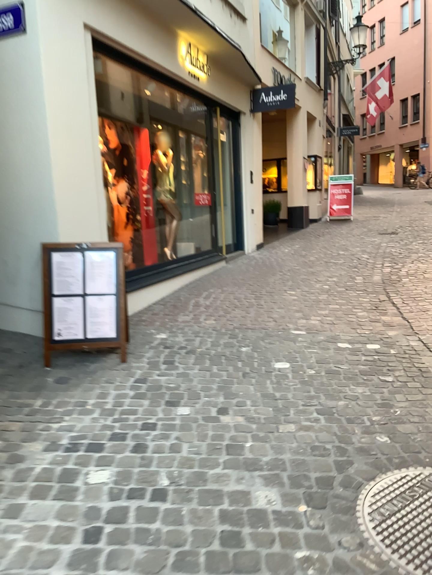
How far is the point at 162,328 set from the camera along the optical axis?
414 cm

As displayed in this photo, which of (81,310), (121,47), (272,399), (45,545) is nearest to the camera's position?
(45,545)

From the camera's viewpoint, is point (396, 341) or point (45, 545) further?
point (396, 341)

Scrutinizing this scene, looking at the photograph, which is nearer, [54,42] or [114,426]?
[114,426]

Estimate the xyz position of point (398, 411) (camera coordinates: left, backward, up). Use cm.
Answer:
(-99, -261, -71)

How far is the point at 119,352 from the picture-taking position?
340 cm

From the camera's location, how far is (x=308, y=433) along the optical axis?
240cm

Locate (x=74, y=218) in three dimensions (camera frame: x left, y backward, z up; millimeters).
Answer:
(1135, -3875, 511)

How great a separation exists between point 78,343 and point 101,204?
1.33m

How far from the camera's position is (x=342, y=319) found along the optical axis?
4.27m

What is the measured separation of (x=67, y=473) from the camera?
2.06 m

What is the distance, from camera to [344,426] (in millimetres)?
2455

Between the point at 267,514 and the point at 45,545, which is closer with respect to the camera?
the point at 45,545

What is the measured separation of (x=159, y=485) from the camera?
6.57 ft

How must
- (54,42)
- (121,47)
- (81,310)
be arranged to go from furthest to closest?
(121,47) > (54,42) > (81,310)

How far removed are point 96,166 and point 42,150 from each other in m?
0.56

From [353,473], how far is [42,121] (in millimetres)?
3096

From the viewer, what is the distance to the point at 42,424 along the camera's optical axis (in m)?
2.47

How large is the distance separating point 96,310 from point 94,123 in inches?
64.6

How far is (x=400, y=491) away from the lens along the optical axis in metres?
1.95

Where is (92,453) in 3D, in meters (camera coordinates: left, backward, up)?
(0.56, -2.21, -0.79)

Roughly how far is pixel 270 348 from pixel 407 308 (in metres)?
1.72

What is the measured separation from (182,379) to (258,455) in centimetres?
96
